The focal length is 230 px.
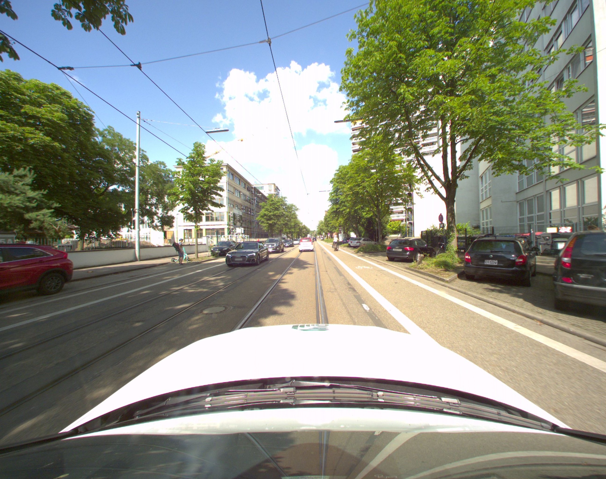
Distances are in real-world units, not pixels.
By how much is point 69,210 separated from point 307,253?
2355cm

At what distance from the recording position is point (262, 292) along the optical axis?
6521 mm

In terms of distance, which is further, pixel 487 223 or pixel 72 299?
pixel 487 223

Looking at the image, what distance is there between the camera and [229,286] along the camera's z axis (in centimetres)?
752

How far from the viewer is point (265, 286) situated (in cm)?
737

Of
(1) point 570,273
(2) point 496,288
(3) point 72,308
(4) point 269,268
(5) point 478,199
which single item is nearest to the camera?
(1) point 570,273

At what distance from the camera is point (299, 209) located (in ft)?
203

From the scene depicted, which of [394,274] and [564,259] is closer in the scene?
[564,259]

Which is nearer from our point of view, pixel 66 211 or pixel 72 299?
pixel 72 299

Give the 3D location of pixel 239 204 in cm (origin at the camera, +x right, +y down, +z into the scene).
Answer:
(-2078, -1003, 6906)

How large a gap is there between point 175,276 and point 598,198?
1999 centimetres

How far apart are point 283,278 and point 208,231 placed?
195 ft

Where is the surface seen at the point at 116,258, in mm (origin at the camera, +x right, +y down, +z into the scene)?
(-12796, 1311, 15178)

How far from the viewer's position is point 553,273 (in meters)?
4.21

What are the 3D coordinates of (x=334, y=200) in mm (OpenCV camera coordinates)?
(4684, -6357, 39084)

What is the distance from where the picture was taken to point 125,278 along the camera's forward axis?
399 inches

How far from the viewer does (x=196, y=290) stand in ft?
23.2

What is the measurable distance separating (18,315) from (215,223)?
56.7 m

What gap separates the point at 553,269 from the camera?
422 centimetres

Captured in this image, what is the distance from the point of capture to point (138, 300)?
604 cm

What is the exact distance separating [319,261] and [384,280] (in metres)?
6.92

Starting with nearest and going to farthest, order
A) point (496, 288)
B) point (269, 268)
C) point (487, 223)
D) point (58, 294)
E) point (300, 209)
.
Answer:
point (496, 288), point (58, 294), point (269, 268), point (487, 223), point (300, 209)

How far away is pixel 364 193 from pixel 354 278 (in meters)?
20.0
